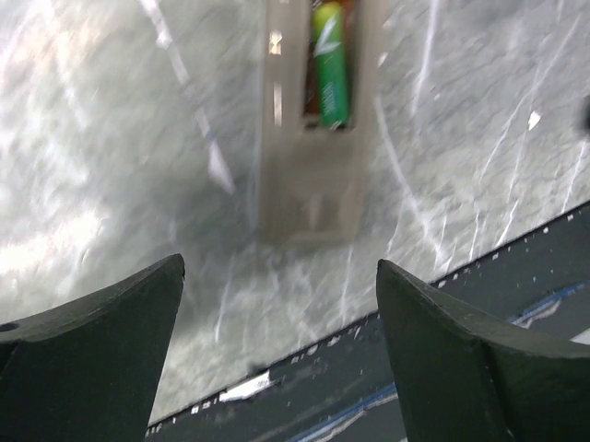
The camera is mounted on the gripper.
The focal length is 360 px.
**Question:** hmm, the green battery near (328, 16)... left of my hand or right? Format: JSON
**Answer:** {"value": "right"}

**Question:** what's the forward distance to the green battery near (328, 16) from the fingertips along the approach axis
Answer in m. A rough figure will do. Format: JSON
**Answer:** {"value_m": 0.06}

